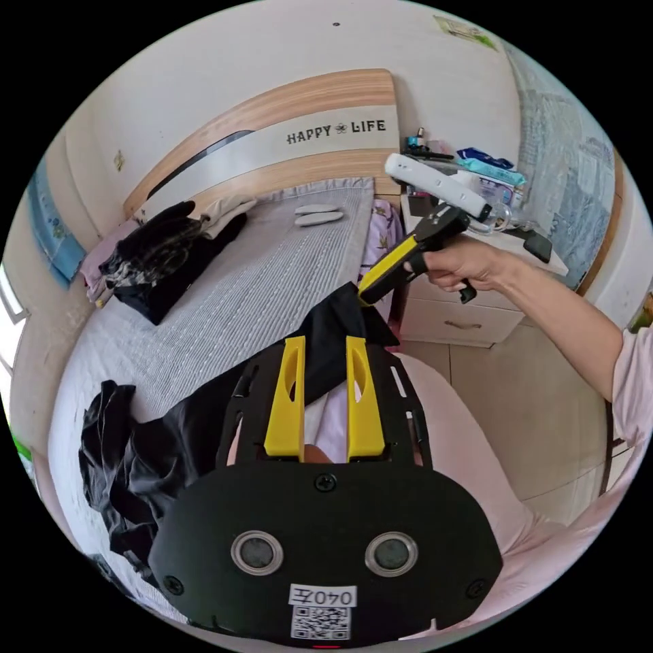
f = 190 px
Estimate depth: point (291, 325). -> 362 millimetres
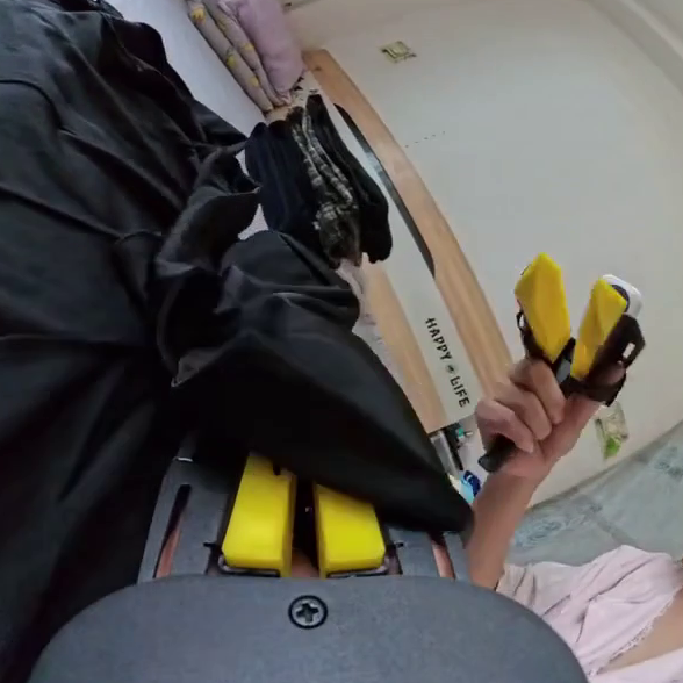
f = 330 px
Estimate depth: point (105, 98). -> 220 millimetres
